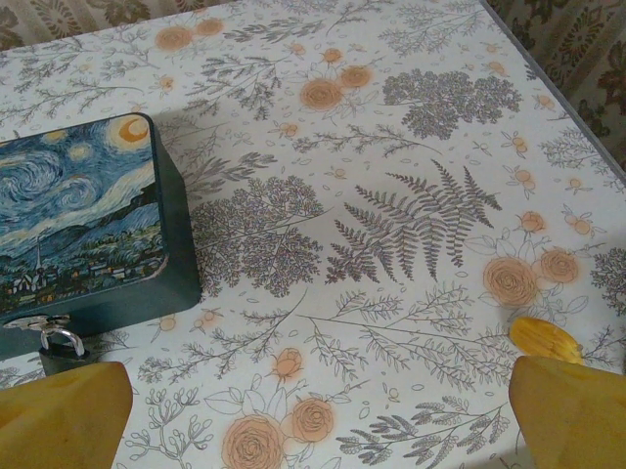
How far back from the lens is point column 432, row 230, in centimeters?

30.6 cm

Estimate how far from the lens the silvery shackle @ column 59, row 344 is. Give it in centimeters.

24.6 cm

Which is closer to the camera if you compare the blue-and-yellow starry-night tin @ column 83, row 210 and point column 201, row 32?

The blue-and-yellow starry-night tin @ column 83, row 210

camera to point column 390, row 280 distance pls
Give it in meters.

0.288 m

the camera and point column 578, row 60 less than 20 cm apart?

No

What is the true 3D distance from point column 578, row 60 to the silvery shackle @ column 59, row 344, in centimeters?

53.2 cm

